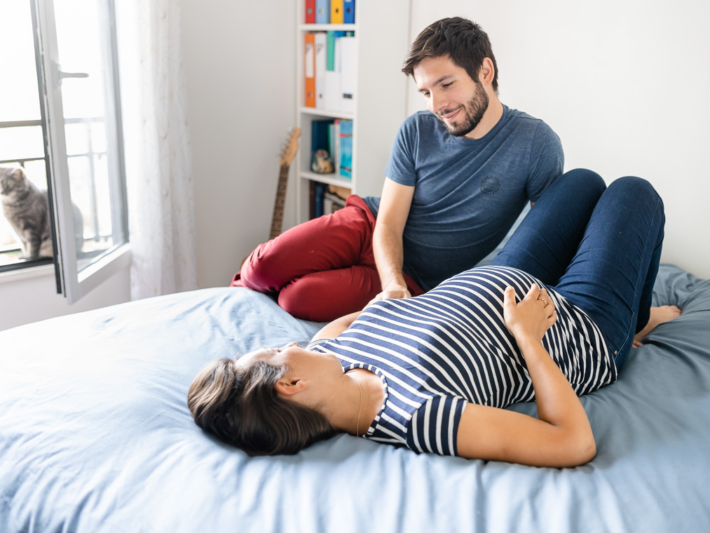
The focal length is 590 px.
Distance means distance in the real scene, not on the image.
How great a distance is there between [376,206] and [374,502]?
126cm

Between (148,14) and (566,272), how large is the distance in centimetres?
172

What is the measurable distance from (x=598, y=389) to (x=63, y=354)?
108 cm

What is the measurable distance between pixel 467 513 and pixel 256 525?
0.91 ft

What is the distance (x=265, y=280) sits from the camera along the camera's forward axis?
5.53 ft

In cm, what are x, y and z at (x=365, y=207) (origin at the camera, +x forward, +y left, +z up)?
(194, -3, 19)

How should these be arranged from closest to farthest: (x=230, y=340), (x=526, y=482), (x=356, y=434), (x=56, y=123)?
1. (x=526, y=482)
2. (x=356, y=434)
3. (x=230, y=340)
4. (x=56, y=123)

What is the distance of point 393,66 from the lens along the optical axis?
2602mm

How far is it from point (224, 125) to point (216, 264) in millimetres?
652

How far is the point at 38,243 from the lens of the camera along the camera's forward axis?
92.0 inches

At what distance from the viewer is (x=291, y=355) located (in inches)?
38.9

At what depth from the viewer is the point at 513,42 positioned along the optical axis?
7.44ft

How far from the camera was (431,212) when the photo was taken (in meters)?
1.83

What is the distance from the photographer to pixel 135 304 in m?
1.52

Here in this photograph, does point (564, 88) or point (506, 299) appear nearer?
point (506, 299)

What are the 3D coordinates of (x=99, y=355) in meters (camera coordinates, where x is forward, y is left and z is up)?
(1.20, 0.52, -0.18)

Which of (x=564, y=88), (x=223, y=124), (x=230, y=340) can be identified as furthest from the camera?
(x=223, y=124)

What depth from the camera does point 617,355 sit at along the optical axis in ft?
4.07

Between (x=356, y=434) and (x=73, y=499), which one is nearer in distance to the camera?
(x=73, y=499)

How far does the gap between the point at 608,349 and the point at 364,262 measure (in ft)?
2.63

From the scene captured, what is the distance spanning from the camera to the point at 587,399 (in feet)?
3.72

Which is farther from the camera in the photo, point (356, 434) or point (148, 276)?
point (148, 276)

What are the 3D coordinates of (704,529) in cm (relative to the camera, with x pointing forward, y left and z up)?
(78, -46, -35)
